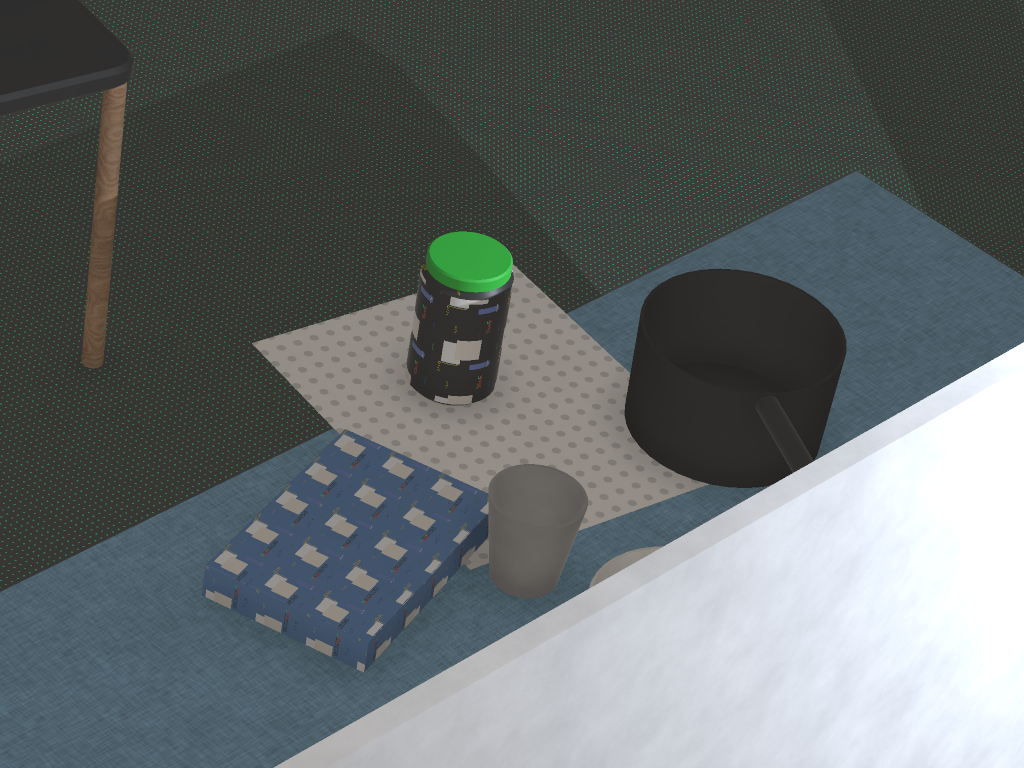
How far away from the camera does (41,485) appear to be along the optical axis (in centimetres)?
422.2

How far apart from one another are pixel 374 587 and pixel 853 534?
2.008 ft

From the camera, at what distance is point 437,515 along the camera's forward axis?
3126 millimetres

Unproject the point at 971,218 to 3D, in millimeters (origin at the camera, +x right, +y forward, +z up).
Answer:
(666, 4988, 240)

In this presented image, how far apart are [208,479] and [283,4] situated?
1147mm

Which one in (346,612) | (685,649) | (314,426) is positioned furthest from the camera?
(314,426)

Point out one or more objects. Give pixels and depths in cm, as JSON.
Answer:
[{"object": "pot", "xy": [735, 353], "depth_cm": 342.0}, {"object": "cup", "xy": [532, 527], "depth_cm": 304.1}]

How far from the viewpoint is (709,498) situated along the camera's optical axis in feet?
10.701

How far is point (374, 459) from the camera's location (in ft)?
10.425

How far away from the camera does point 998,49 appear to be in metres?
5.382

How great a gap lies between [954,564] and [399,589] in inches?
21.67

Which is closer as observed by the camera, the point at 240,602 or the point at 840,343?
the point at 240,602

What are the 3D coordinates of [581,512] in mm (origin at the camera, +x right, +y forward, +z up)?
(62, 3067, -114)

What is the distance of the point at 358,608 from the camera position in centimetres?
301.0

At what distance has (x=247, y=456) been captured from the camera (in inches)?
170.20

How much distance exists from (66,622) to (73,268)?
5.382 feet

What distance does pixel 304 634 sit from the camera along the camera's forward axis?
301.1 cm

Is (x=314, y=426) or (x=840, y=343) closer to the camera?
(x=840, y=343)
